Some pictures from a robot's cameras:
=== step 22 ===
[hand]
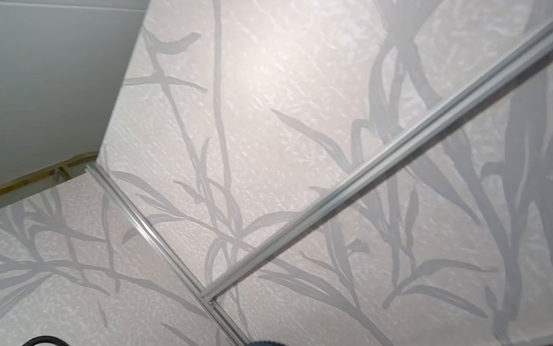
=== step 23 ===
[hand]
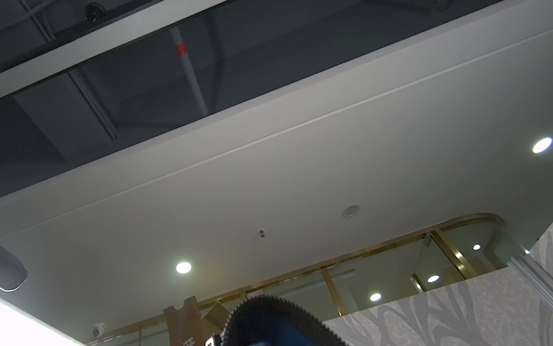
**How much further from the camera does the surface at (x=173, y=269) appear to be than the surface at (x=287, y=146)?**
Approximately 0.391 m.

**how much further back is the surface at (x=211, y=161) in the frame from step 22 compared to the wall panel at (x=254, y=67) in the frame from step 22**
Approximately 0.114 m.

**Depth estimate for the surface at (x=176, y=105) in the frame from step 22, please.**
Approximately 0.695 m.

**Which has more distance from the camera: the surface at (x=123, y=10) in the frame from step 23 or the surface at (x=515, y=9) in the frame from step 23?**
The surface at (x=515, y=9) in the frame from step 23.

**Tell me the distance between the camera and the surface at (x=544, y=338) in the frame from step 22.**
Approximately 0.546 m.

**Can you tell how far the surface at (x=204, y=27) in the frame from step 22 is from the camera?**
Approximately 0.608 m.

